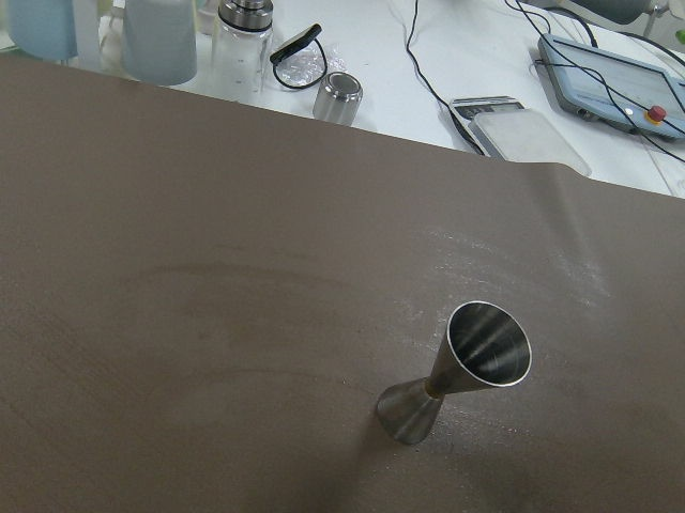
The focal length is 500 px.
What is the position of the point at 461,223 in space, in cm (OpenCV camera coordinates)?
(11.3, -3.4, 47.5)

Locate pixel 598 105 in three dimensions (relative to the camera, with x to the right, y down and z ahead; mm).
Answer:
(442, -267, 858)

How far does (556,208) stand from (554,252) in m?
0.063

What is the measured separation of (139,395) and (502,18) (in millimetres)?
1031

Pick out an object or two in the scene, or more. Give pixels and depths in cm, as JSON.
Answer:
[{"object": "jigger", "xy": [461, 375], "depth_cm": 25.2}]

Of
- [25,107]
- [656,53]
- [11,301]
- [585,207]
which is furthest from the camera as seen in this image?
[656,53]

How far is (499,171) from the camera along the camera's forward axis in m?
0.540

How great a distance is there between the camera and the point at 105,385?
303mm

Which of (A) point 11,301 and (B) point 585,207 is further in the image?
(B) point 585,207

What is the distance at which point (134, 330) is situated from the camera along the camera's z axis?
327 mm

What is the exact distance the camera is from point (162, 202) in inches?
15.41

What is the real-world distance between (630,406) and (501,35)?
2.637 feet

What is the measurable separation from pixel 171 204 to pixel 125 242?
0.160 feet

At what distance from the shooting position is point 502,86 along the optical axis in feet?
2.834

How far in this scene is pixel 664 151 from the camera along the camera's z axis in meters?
0.897

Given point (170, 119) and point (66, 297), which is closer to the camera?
point (66, 297)

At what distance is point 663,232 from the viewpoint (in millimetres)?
564

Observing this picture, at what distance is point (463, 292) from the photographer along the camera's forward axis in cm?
42.8
